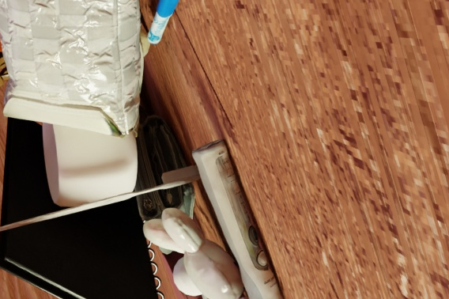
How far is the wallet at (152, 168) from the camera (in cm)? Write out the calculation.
Edges: (159, 116), (159, 218)
Physical size: about 9.8 cm
Size in pixels = 218 - 116 = 102 px
Focal length: about 730 px
Distance from the camera = focal length * physical size / size in pixels = 730 * 9.8 / 102 = 70.1 cm
